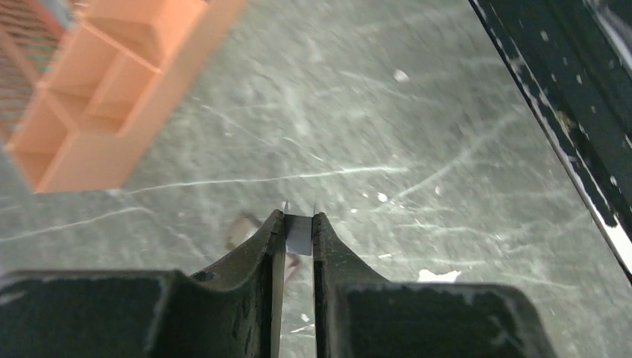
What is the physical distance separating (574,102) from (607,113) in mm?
22

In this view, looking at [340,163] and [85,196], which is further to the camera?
[85,196]

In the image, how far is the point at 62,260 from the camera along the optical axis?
0.44 metres

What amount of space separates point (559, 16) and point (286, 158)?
0.808ft

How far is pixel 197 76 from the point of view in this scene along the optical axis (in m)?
0.35

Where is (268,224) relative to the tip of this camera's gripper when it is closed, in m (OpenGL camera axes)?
(-0.012, 0.000, 0.024)

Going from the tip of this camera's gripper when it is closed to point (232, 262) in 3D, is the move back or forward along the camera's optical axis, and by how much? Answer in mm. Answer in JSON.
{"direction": "back", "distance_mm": 61}

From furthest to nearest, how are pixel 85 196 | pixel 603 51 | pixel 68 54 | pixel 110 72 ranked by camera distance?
pixel 85 196
pixel 110 72
pixel 68 54
pixel 603 51

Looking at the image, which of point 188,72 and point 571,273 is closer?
point 571,273

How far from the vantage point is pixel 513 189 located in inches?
9.94

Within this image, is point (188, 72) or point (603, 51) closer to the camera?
point (603, 51)

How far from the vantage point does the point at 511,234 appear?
0.25m

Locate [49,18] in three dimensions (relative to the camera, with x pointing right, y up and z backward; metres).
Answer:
(-0.340, 0.208, -0.408)

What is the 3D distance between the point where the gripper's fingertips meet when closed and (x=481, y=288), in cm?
11.8

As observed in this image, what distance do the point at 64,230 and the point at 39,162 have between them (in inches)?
5.73

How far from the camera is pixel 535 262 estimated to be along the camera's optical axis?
249 mm

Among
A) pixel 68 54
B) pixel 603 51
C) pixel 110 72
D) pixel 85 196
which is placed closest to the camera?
pixel 603 51

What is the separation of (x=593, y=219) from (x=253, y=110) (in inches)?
11.90

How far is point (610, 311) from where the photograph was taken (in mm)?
234

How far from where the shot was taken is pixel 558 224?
0.797ft

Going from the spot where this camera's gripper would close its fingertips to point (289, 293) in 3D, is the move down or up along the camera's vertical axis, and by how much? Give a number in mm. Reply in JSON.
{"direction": "down", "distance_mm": 95}

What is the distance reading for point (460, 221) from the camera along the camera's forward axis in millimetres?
266

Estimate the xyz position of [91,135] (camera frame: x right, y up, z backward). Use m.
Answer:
(-0.217, 0.044, -0.308)

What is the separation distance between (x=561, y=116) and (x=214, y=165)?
0.32m

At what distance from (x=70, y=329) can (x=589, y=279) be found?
31.3 cm

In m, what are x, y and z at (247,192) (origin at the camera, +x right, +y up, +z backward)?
(-0.070, -0.012, -0.334)

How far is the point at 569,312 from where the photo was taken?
0.793ft
